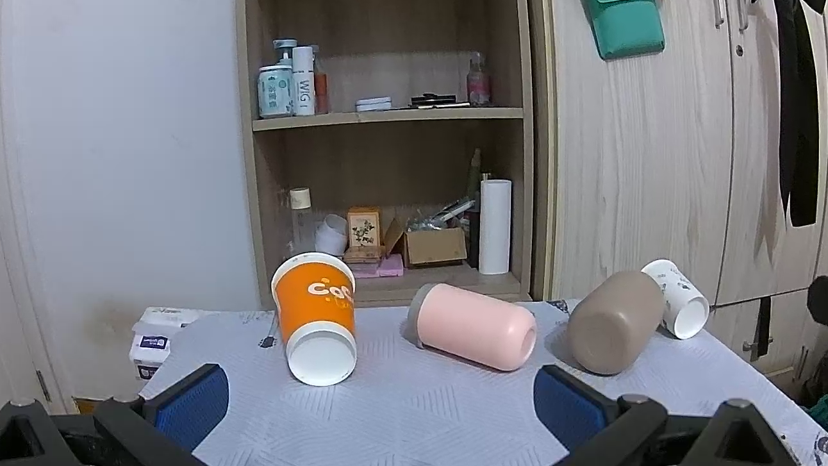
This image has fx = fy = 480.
Q1. Is the pink tumbler sitting left or right of the orange paper cup in the photo?
A1. right

Q2. So the gripper opens to 10 cm. Is the pink tumbler too wide for it?
A2. no

Q3. Does the orange paper cup have a width larger than 3 cm?
A3. yes

